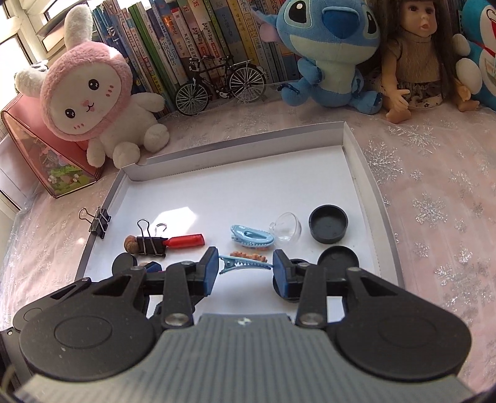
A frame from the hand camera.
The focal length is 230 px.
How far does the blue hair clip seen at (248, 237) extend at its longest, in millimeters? close to 36 millimeters
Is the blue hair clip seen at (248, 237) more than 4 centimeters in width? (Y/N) N
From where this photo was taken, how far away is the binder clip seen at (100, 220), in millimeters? Approximately 244 millimeters.
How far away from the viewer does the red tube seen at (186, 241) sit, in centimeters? Close to 21.4 centimeters.
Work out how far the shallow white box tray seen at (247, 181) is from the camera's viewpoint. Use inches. 9.9 inches, roughly.
